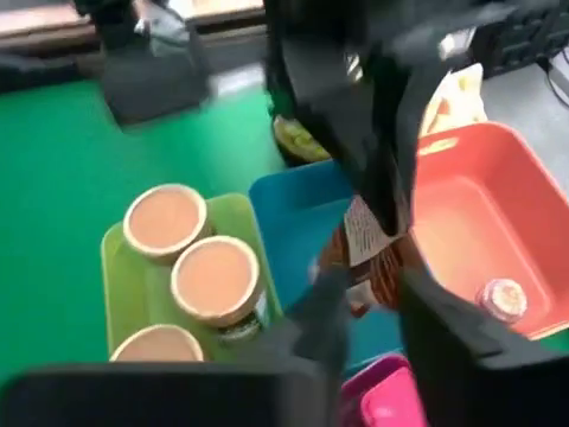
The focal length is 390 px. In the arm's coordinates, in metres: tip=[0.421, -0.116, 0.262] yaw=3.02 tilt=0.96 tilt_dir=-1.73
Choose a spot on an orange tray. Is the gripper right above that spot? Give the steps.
Orange tray: pixel (522, 225)
Spot straight below the gripper: (334, 410)
Offset right in the picture ≈ 0.196 m
Offset up in the picture ≈ 0.173 m
Picture right, in the arm's axes = (cos(yaw), sin(yaw)) = (cos(3.02), sin(3.02)) = (-0.993, 0.121)
Picture up, in the arm's axes = (-sin(yaw), cos(yaw)) = (-0.121, -0.993)
Move = offset right × picture right + offset up × picture up = 0.196 × (-0.993, 0.121) + 0.173 × (-0.121, -0.993) = (-0.216, -0.148) m
Target = tip + move = (0.421, -0.116) + (-0.216, -0.148) = (0.205, -0.264) m
Distance to move = √((-0.216)² + (-0.148)²) = 0.262 m
Lined up (within 0.02 m)? 0.262 ≥ 0.02, so no
